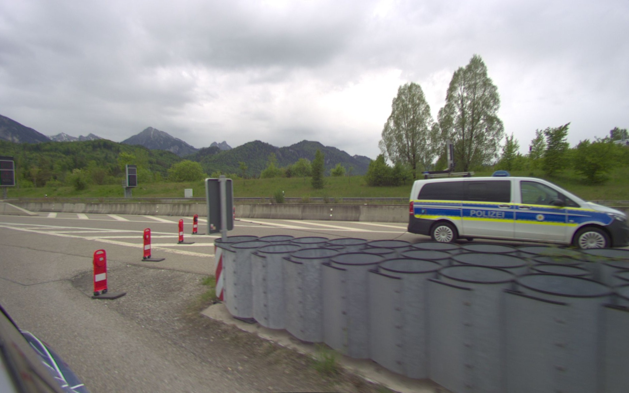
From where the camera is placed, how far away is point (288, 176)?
207ft

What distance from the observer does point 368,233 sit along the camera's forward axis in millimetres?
12399

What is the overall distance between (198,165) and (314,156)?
36901 millimetres

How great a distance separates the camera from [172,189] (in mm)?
57588

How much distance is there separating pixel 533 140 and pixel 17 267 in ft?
196

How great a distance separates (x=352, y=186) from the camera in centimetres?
4596

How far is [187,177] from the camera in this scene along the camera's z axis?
69039 millimetres

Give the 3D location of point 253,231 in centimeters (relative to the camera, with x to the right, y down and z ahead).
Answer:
(-229, 142, 1334)

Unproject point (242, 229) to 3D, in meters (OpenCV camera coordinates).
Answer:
(-2.87, 1.43, 14.02)

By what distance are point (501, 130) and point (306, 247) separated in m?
36.6

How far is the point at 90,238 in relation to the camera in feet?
37.6

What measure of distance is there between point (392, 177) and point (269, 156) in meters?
32.8

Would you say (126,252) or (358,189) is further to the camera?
(358,189)

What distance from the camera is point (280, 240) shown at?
10385 millimetres

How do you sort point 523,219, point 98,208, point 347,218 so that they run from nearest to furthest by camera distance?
point 523,219 < point 347,218 < point 98,208

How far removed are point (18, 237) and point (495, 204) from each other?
15799 mm

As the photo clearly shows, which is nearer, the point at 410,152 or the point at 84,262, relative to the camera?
the point at 84,262

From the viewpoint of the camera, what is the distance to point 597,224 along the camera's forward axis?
744 centimetres

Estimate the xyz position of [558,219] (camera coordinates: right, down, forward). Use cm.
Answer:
(589, 56, 775)

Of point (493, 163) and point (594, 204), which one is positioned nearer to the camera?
point (594, 204)

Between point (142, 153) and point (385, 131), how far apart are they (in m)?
54.5

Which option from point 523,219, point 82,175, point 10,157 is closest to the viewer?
point 523,219

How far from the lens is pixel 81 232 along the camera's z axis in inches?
531
